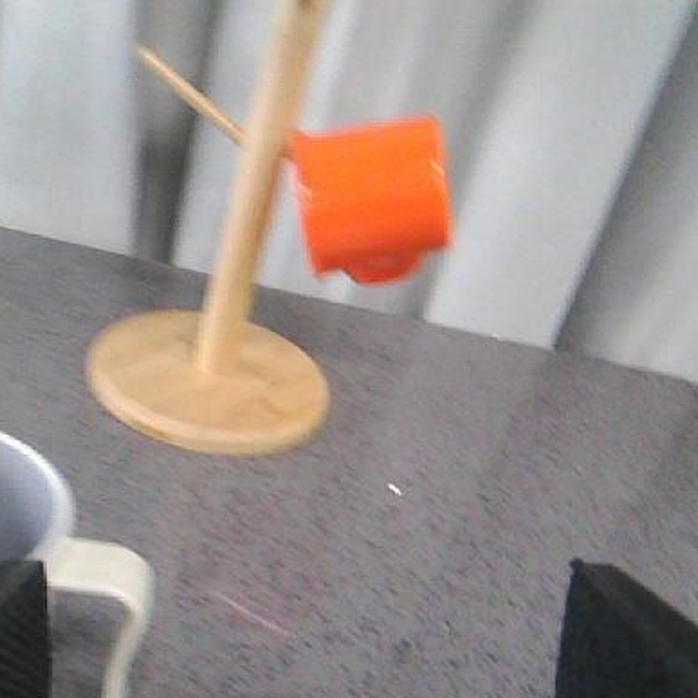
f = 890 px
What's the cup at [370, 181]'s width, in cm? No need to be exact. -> 7 centimeters
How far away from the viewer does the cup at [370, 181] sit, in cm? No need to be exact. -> 41 centimeters
